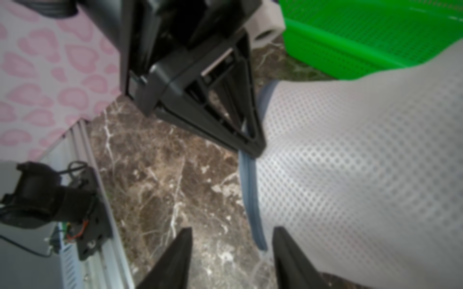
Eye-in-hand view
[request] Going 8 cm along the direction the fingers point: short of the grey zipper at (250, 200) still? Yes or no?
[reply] no
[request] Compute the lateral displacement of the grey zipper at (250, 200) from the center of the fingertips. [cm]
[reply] right 1.6 cm
